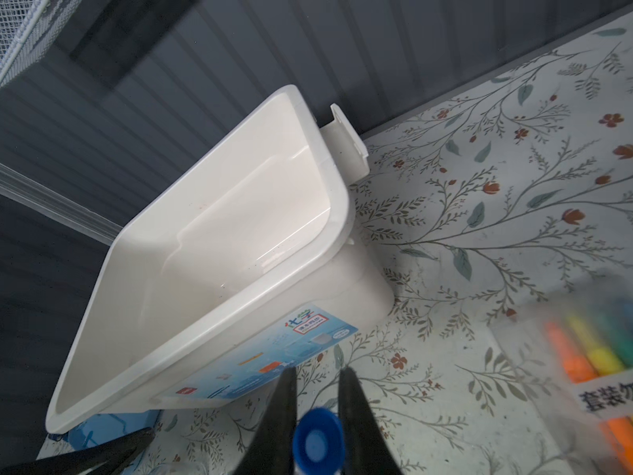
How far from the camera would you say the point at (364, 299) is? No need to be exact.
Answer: 9 in
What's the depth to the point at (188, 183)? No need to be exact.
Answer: 14 in
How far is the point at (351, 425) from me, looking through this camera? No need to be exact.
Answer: 3 in
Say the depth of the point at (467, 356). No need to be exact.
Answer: 9 in
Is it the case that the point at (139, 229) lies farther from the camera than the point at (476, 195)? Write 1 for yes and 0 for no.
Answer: 1
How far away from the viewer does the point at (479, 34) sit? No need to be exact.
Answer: 14 in
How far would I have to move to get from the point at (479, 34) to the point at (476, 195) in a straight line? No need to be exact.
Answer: 9 in
